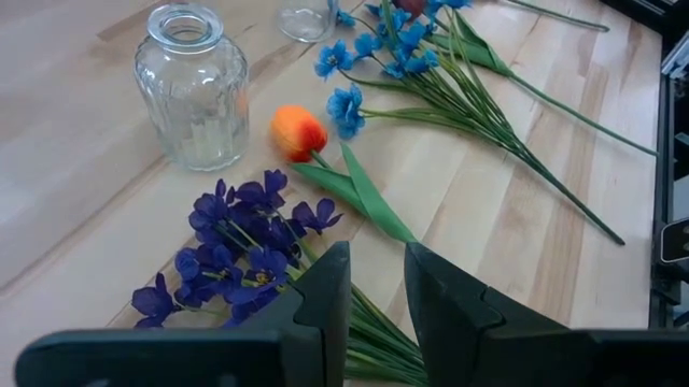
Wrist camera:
Prompt: find the forward offset of the orange bud @ 297,130 from the fingertips along the gripper's axis
(1) 6 inches
(2) 11 inches
(3) 20 inches
Response: (1)

Prompt: Determine the axial distance between the fingertips and the bloom @ 336,58.
(1) 3 inches
(2) 5 inches
(3) 8 inches
Response: (3)

Prompt: Verify: TCP axis passes within 1.3 inches of the orange bud @ 297,130.
(1) Yes
(2) No
Response: (2)

